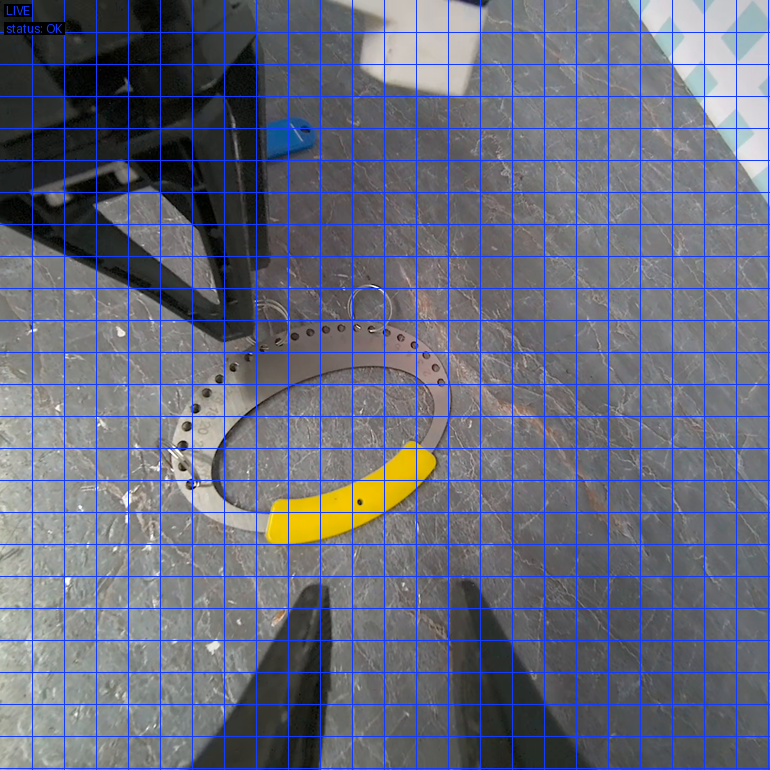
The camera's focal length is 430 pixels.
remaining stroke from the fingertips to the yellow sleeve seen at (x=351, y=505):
3 in
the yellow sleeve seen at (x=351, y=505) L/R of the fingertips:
Left
